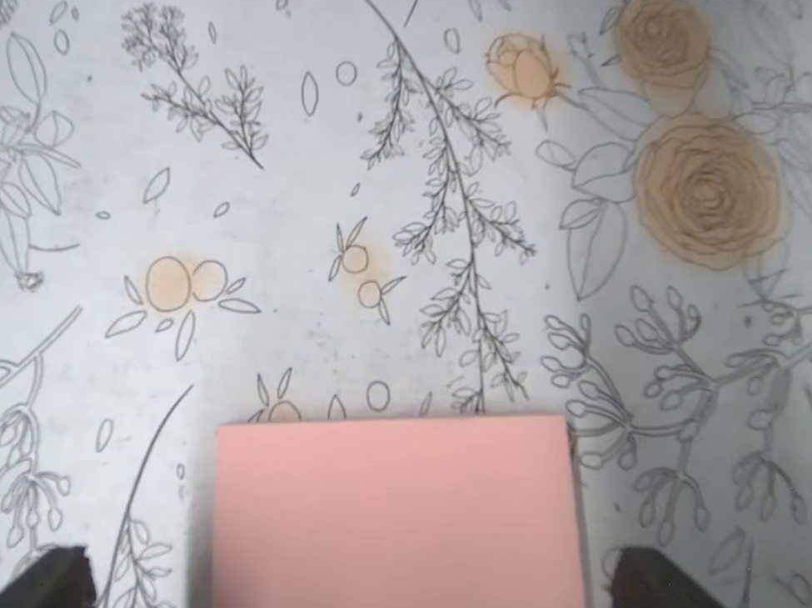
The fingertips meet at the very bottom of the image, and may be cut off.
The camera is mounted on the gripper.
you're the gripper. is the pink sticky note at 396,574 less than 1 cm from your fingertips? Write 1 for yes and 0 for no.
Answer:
0
